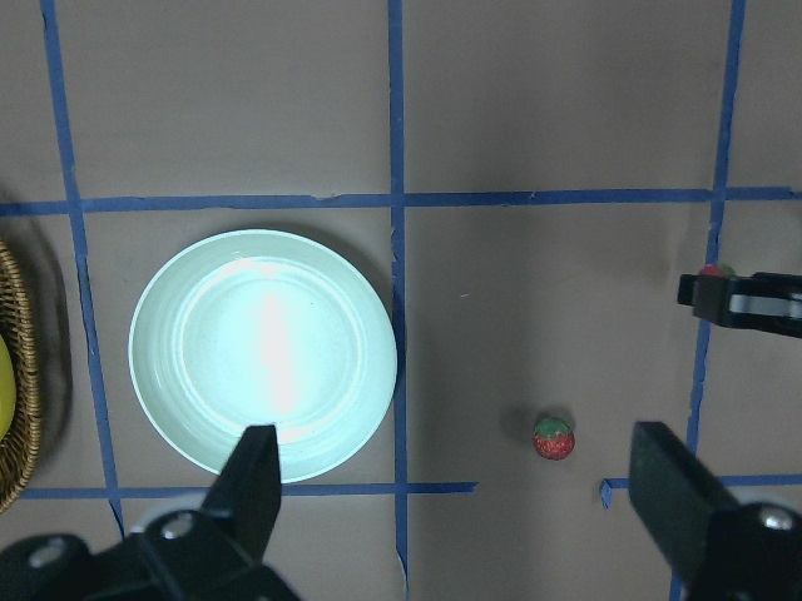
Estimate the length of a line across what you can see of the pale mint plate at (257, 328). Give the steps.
True size ≈ 19.8 cm
Edge pixels: (129, 336), (395, 371)
Size in pixels = √((395 - 129)² + (371 - 336)²) = 268 px
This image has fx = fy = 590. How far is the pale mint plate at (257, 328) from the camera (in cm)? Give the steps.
Distance from the camera = focal length × true size / size in pixels = 590 × 19.8 / 268 = 43.6 cm
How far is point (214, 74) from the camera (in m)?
0.413
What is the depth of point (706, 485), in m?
0.114
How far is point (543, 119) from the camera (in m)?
0.422
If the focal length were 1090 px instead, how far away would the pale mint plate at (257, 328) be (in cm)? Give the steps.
Distance from the camera = focal length × true size / size in pixels = 1090 × 19.8 / 268 = 80.5 cm
